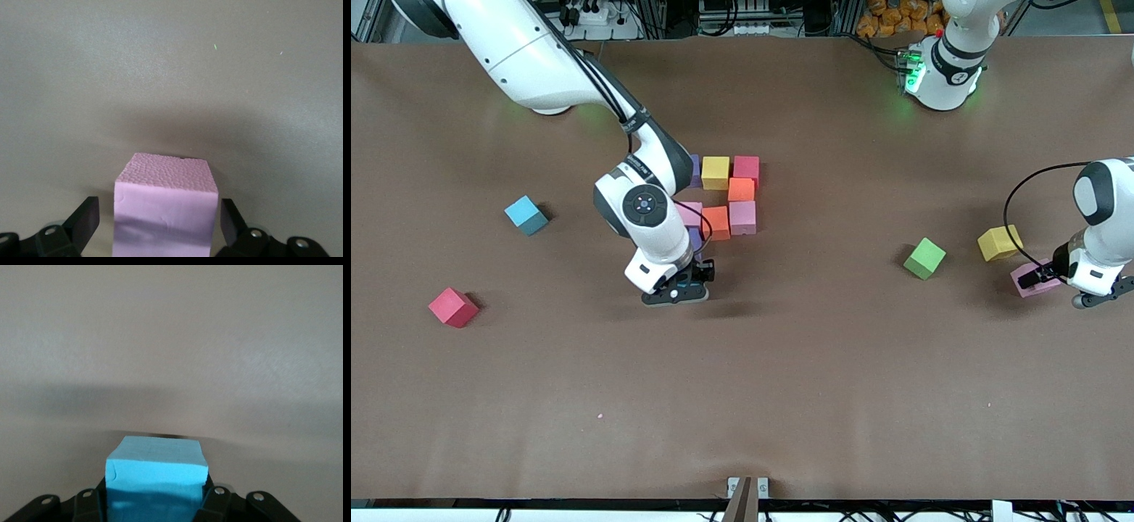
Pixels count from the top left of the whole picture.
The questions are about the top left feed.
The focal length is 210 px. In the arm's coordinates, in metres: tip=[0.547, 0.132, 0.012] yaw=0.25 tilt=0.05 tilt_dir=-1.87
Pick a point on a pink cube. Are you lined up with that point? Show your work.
Pink cube: at (166, 209)
Spot straight below the gripper: (160, 209)
Offset right in the picture ≈ 0.008 m
Offset up in the picture ≈ 0.021 m
Picture right, in the arm's axes = (cos(yaw), sin(yaw)) = (cos(0.25), sin(0.25)) = (0.969, 0.247)
Picture up, in the arm's axes = (-sin(yaw), cos(yaw)) = (-0.247, 0.969)
Move = offset right · picture right + offset up · picture up = 0.008 · (0.969, 0.247) + 0.021 · (-0.247, 0.969) = (0.003, 0.022) m
New position = tip + move = (0.547, 0.132) + (0.003, 0.022) = (0.550, 0.154) m
Distance to move = √(0.003² + 0.022²) = 0.022 m
Lined up (within 0.02 m)? 0.022 ≥ 0.02, so no
